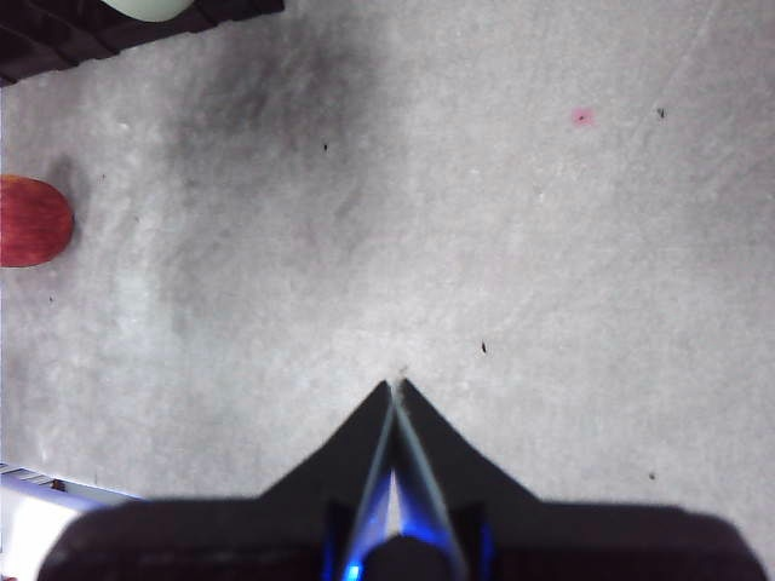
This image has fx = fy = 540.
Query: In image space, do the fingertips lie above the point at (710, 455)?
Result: yes
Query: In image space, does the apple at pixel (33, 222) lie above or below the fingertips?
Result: above
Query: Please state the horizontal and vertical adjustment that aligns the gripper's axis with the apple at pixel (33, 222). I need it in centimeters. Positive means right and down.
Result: (-28.0, 3.3)
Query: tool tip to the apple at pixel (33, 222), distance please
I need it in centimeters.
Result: 41.1
